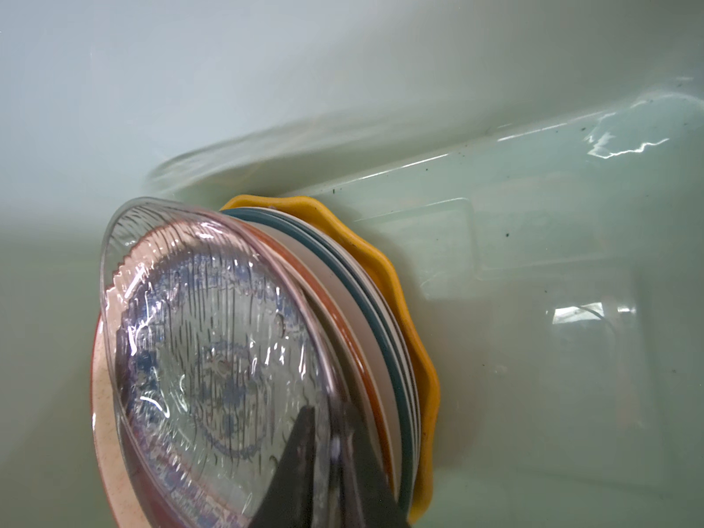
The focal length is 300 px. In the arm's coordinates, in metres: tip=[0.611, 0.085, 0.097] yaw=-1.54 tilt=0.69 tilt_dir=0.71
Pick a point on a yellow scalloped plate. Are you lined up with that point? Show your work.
Yellow scalloped plate: at (427, 387)
Going straight down, the gripper lands at: (384, 357)
Offset right in the image ≈ 0.025 m
Offset up in the image ≈ -0.003 m
Image right, in the arm's axes = (cos(yaw), sin(yaw)) = (cos(-1.54), sin(-1.54)) = (0.031, -1.000)
Image up, in the arm's axes = (-sin(yaw), cos(yaw)) = (1.000, 0.031)
Move = offset right × image right + offset up × image up = 0.025 × (0.031, -1.000) + (-0.003) × (1.000, 0.031) = (-0.002, -0.025) m
Goal = tip + move = (0.611, 0.085) + (-0.002, -0.025) = (0.609, 0.060) m
Length of the move = √((-0.002)² + (-0.025)²) = 0.025 m
Lined up (within 0.02 m)? 0.025 ≥ 0.02, so no
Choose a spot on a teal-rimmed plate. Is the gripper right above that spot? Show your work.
Teal-rimmed plate: at (360, 293)
Going straight down, the gripper lands at: (384, 357)
Offset right in the image ≈ 0.006 m, after correcting for the viewing angle (in raw pixels, the point is left of the landing spot)
Offset up in the image ≈ 0.037 m
Image right, in the arm's axes = (cos(yaw), sin(yaw)) = (cos(-1.54), sin(-1.54)) = (0.031, -1.000)
Image up, in the arm's axes = (-sin(yaw), cos(yaw)) = (1.000, 0.031)
Move = offset right × image right + offset up × image up = 0.006 × (0.031, -1.000) + 0.037 × (1.000, 0.031) = (0.037, -0.005) m
Goal = tip + move = (0.611, 0.085) + (0.037, -0.005) = (0.648, 0.080) m
Length of the move = √(0.037² + (-0.005)²) = 0.037 m
Lined up (within 0.02 m)? 0.037 ≥ 0.02, so no
